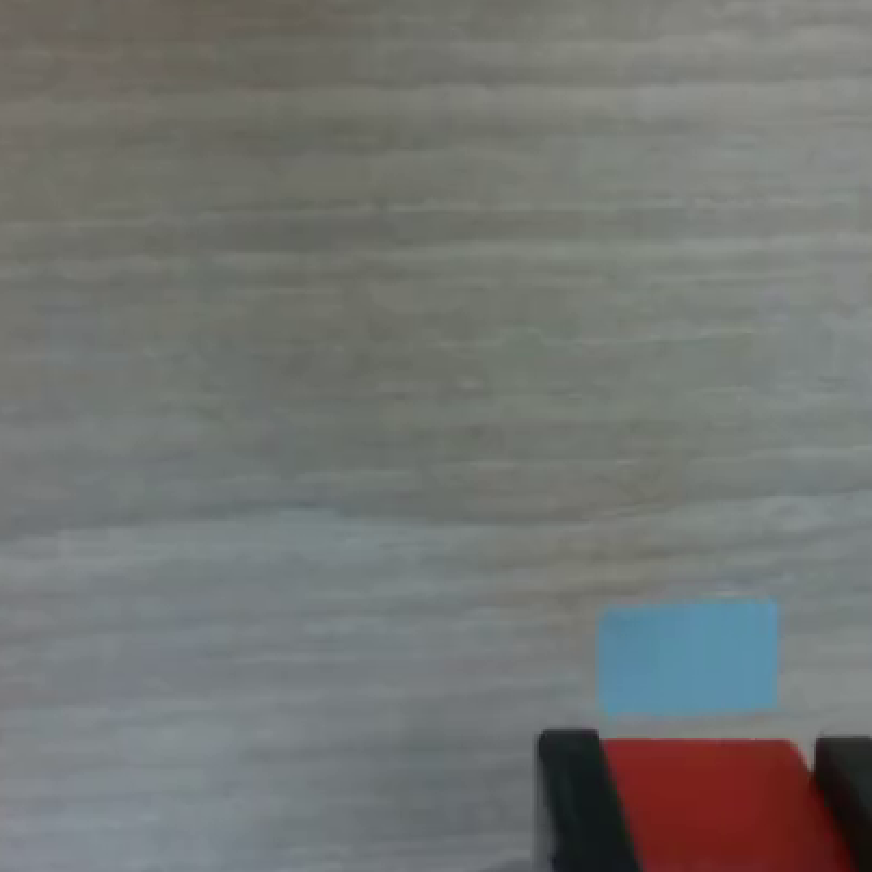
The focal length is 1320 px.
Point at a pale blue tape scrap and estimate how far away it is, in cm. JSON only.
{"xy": [686, 658], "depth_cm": 20.2}
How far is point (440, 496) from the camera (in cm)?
19.2
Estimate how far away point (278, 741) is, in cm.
20.2
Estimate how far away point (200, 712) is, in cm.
20.0
